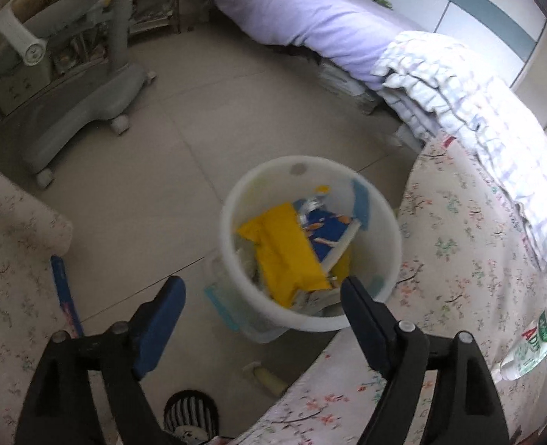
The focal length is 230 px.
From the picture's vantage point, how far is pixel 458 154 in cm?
30.5

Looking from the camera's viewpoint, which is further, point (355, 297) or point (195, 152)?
point (195, 152)

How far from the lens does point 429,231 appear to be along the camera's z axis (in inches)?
9.01

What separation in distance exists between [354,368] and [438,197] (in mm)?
240

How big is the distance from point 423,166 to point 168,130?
2.184 ft

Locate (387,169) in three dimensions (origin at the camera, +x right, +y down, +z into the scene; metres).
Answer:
(0.390, -0.178, 0.714)

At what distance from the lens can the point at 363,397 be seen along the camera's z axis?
144mm

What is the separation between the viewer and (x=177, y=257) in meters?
0.474

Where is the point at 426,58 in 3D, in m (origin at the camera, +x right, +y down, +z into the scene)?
(0.330, -0.340, 0.318)

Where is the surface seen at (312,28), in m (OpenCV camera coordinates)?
(0.132, -0.608, 0.541)

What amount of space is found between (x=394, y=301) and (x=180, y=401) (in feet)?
1.379

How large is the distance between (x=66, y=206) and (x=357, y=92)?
1059 millimetres

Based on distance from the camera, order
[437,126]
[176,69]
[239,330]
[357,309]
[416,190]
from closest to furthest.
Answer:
[357,309] < [416,190] < [239,330] < [437,126] < [176,69]

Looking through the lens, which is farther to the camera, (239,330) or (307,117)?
(307,117)

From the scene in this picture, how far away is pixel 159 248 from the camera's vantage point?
1.555 ft

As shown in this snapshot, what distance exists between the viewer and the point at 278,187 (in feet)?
0.906

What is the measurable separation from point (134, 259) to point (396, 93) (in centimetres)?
72.0

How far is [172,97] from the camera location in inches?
27.02

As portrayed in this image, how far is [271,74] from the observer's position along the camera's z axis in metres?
0.837

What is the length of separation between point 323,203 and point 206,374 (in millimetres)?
391

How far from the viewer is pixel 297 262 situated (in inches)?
8.82

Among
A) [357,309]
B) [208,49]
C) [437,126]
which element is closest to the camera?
[357,309]

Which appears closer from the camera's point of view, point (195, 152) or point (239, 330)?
point (239, 330)
